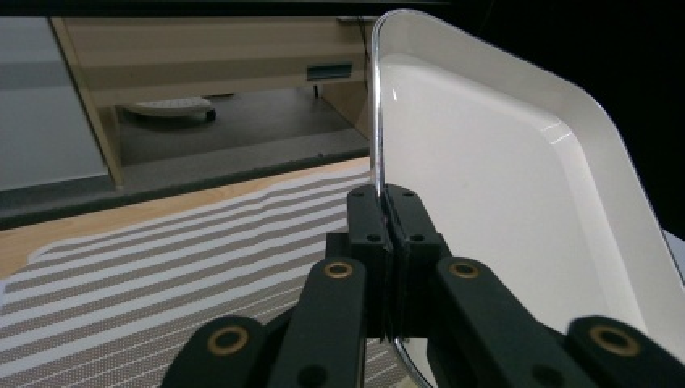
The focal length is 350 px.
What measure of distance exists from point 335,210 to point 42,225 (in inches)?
12.94

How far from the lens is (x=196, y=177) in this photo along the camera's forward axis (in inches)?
56.33

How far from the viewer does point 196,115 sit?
1799 millimetres

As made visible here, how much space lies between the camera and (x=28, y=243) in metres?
0.361

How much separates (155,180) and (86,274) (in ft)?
3.915

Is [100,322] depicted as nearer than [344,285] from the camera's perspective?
No

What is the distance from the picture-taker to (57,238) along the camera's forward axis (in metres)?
0.371

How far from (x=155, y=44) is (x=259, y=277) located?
1.144m

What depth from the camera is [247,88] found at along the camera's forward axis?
140.2 cm

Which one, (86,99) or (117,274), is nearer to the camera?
(117,274)

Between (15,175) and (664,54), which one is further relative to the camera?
(15,175)

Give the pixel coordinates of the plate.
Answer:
[503, 194]

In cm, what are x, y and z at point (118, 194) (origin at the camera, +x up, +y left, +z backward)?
(-0.3, 83.6, -129.8)

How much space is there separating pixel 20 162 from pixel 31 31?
0.435 m

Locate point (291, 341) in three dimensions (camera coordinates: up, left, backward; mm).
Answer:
(-22, 8, -53)

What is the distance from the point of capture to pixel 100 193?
1275mm

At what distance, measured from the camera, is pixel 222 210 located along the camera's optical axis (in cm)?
41.0

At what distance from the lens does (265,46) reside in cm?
132.6
